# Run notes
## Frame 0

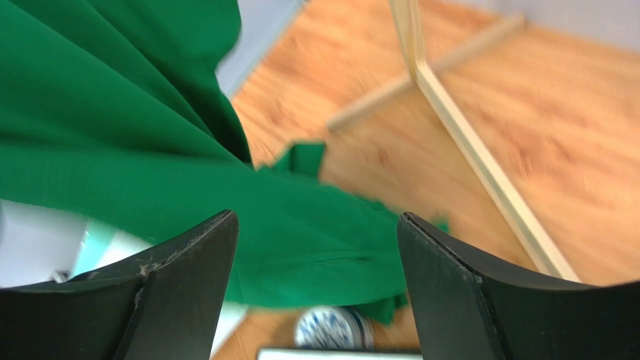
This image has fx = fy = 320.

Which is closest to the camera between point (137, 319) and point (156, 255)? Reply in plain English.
Point (137, 319) is nearer.
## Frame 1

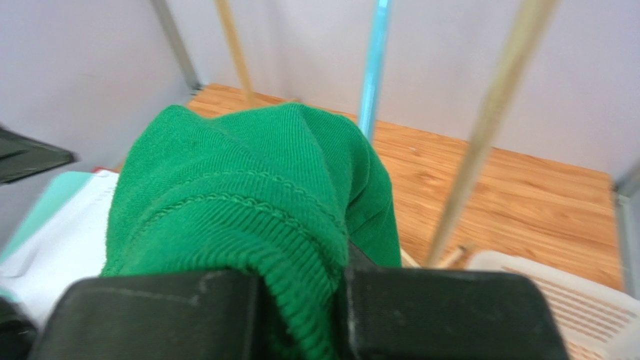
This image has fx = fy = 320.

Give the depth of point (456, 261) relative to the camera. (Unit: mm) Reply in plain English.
That's 589 millimetres.
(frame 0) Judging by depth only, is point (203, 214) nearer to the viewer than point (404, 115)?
Yep
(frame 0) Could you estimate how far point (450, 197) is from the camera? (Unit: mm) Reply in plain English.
The camera is 370 millimetres from point (450, 197).
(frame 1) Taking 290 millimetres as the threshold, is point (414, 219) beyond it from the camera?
Yep
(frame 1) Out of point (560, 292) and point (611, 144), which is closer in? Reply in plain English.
Going with point (560, 292).
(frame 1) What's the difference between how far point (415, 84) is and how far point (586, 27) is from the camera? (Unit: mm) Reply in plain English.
Something like 217 millimetres.
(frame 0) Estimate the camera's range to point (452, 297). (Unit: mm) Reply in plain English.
Roughly 87 millimetres from the viewpoint.
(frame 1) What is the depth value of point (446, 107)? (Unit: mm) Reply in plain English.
755 millimetres from the camera.
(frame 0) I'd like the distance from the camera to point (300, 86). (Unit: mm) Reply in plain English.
Estimated at 508 millimetres.
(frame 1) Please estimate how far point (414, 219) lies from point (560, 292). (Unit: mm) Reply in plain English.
About 263 millimetres apart.
